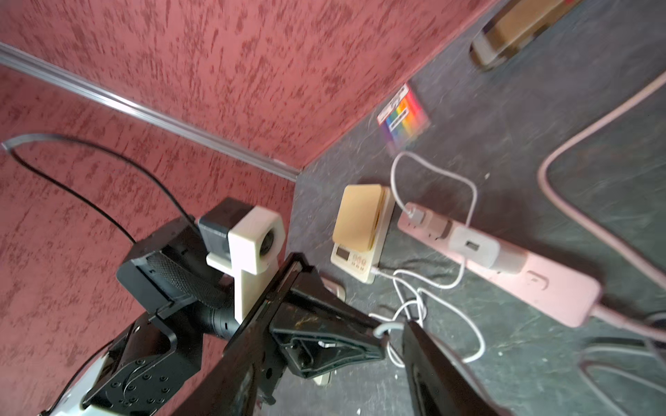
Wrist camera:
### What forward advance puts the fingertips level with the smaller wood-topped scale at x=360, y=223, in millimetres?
roughly 340 millimetres

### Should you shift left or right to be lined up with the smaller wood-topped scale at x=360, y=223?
right

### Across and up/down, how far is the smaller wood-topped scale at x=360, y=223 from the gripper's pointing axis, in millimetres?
right by 61 millimetres / down by 154 millimetres

